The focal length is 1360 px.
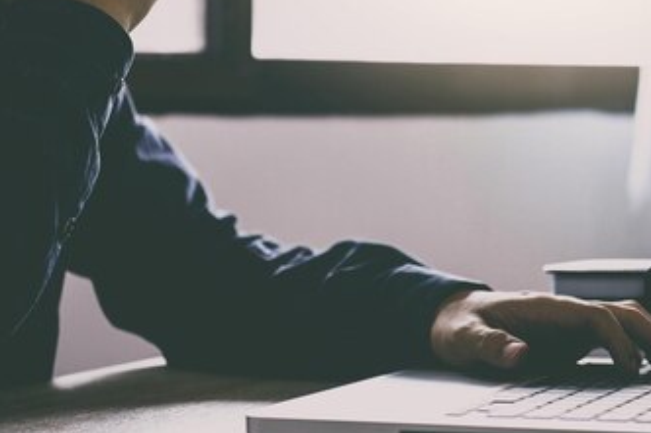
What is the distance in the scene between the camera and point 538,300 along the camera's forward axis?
3.51 feet

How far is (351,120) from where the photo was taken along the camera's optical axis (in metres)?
2.24

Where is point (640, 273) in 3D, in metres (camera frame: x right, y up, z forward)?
(0.30, -0.05, 1.30)

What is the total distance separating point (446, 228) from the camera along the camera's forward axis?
89.6 inches

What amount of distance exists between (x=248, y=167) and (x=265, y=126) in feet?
0.24

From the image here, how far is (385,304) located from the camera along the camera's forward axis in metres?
1.19

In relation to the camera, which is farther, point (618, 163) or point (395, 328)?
point (618, 163)

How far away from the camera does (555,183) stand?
2292 millimetres

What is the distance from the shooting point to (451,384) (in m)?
0.97

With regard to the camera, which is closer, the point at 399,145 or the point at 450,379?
the point at 450,379

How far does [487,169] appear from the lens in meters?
2.28

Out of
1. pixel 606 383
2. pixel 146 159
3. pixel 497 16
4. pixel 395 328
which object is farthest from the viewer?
pixel 497 16

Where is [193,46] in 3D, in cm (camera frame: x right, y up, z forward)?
(-21, 27, 221)

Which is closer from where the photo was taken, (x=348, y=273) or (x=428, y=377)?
(x=428, y=377)

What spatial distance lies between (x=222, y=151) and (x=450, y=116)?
0.39 metres

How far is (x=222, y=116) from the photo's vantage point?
218 centimetres

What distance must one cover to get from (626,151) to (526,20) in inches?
11.1

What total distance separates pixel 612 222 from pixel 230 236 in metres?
1.06

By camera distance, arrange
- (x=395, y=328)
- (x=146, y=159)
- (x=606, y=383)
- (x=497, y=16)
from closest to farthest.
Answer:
1. (x=606, y=383)
2. (x=395, y=328)
3. (x=146, y=159)
4. (x=497, y=16)

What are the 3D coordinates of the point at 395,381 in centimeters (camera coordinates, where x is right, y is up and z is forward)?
(5, -12, 100)

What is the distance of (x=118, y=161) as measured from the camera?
1.41 meters

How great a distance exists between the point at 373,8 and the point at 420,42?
95mm

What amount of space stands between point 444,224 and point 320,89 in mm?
305
